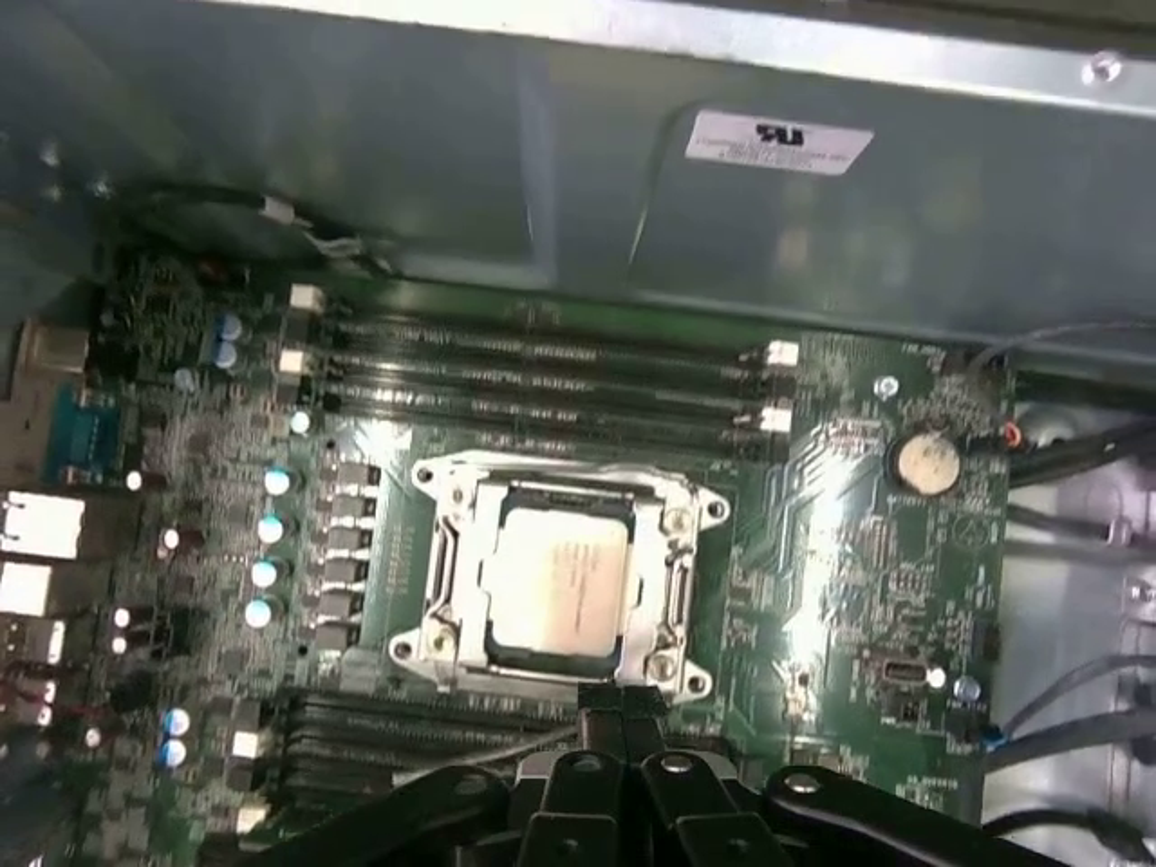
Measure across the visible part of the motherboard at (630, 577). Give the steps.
Real size ≈ 29.3 cm
Edge pixels: (111, 558), (997, 592)
Size in pixels = √((997 - 111)² + (592 - 558)²) = 887 px
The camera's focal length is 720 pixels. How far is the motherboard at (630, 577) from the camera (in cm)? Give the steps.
Distance from the camera = focal length × real size / size in pixels = 720 × 29.3 / 887 = 23.8 cm
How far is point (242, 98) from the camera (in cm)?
13.9
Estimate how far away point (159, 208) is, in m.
0.19
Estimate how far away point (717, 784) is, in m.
0.11
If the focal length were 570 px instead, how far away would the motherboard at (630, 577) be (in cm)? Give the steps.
Distance from the camera = focal length × real size / size in pixels = 570 × 29.3 / 887 = 18.8 cm
